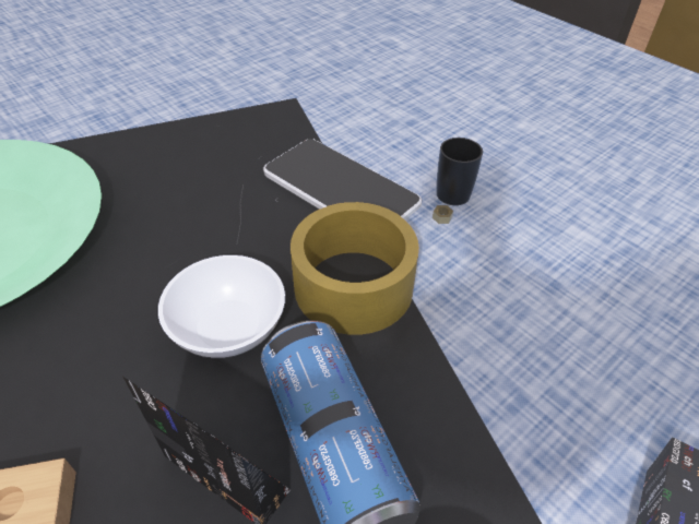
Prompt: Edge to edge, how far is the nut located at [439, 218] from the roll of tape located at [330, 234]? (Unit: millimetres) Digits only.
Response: 59

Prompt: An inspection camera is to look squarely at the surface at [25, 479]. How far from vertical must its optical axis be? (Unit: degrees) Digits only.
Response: 0

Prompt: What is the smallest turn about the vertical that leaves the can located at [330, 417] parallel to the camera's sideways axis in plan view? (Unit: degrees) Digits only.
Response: 67

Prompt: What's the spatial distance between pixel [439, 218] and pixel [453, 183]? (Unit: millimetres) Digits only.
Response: 34

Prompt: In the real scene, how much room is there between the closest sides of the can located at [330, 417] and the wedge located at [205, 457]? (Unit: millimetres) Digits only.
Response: 13

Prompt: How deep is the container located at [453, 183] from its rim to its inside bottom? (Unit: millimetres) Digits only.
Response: 47

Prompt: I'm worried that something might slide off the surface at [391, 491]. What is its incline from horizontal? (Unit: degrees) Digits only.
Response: 23

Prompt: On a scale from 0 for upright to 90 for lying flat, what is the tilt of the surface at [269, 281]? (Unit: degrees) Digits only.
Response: 22

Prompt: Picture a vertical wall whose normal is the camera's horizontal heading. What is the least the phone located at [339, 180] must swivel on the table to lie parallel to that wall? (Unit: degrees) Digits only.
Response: 41

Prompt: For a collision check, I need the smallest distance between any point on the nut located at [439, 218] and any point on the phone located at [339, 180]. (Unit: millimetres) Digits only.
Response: 15

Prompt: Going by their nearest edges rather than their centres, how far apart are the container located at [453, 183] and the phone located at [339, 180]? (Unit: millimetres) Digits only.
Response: 18

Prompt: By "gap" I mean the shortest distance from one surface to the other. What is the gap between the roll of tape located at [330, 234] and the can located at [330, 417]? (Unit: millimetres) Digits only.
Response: 20

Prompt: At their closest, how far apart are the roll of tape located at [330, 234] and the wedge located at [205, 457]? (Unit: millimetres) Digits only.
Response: 110

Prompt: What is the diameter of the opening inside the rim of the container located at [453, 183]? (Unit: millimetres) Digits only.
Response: 34

